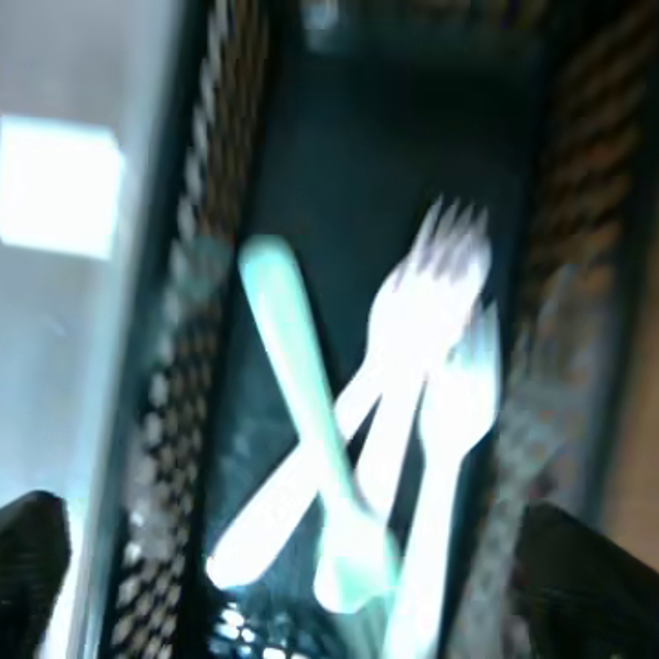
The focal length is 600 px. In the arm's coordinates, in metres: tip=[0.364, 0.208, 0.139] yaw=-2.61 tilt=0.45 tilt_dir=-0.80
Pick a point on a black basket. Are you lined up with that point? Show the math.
Black basket: at (361, 107)
Spot straight below the gripper: (330, 418)
Gap right in the image ~ 0.011 m
Gap up in the image ~ 0.123 m
Image right, in the arm's axes = (cos(yaw), sin(yaw)) = (cos(-2.61), sin(-2.61)) = (-0.862, -0.507)
Image up, in the arm's axes = (-sin(yaw), cos(yaw)) = (0.507, -0.862)
Move = gap right * image right + gap up * image up = 0.011 * (-0.862, -0.507) + 0.123 * (0.507, -0.862) = (0.053, -0.112) m
Target = tip + move = (0.364, 0.208) + (0.053, -0.112) = (0.417, 0.096) m
Distance to move = sqrt(0.053**2 + (-0.112)**2) = 0.124 m
Lined up (within 0.02 m)? 0.124 >= 0.02, so no
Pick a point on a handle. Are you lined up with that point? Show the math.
Handle: at (271, 282)
Spot straight below the gripper: (330, 418)
Gap right in the image ~ -0.023 m
Gap up in the image ~ 0.053 m
Image right, in the arm's axes = (cos(yaw), sin(yaw)) = (cos(-2.61), sin(-2.61)) = (-0.862, -0.507)
Image up, in the arm's axes = (-sin(yaw), cos(yaw)) = (0.507, -0.862)
Move = gap right * image right + gap up * image up = -0.023 * (-0.862, -0.507) + 0.053 * (0.507, -0.862) = (0.047, -0.034) m
Target = tip + move = (0.364, 0.208) + (0.047, -0.034) = (0.411, 0.174) m
Distance to move = sqrt(0.047**2 + (-0.034)**2) = 0.058 m
Lined up (within 0.02 m)? 0.058 >= 0.02, so no
